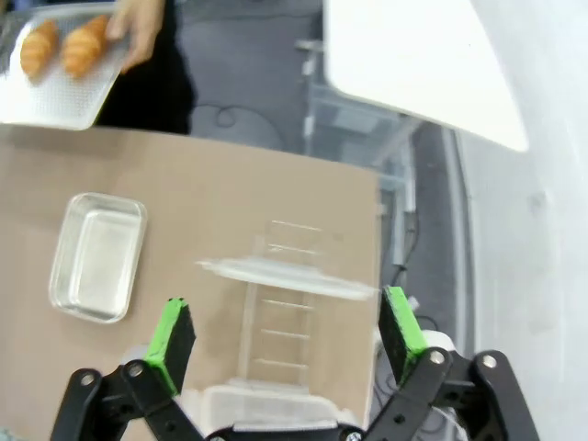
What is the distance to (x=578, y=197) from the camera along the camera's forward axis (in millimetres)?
1126

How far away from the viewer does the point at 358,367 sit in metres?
0.51

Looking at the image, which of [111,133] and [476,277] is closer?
[111,133]

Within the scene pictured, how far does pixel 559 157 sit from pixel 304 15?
6.280 ft

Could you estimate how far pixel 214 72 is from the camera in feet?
5.70

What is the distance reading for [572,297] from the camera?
110.6 centimetres

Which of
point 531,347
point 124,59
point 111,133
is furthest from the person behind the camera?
point 531,347

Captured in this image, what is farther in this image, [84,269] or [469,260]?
[469,260]

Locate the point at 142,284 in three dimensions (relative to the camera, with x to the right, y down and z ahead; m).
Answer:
(-0.239, 0.090, 0.473)

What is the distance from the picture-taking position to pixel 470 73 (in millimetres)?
921

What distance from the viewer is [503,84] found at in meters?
0.96

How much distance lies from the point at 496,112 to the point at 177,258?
0.98 m

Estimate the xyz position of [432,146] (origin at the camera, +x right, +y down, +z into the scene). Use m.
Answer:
(0.892, -0.527, 2.050)

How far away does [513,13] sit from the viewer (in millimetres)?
1390

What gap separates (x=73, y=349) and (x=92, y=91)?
0.40m

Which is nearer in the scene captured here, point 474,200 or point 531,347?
point 531,347

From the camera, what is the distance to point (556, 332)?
1.16 metres

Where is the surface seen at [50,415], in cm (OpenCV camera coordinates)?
(-39.9, 30.7, 36.8)

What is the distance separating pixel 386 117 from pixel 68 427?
2.09 metres

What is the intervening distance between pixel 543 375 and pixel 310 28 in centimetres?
251.3

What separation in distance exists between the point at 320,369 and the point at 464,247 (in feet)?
5.43

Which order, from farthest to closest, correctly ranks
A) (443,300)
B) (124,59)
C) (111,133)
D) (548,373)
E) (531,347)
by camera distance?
(443,300), (531,347), (548,373), (111,133), (124,59)

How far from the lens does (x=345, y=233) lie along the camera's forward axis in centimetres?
58.5
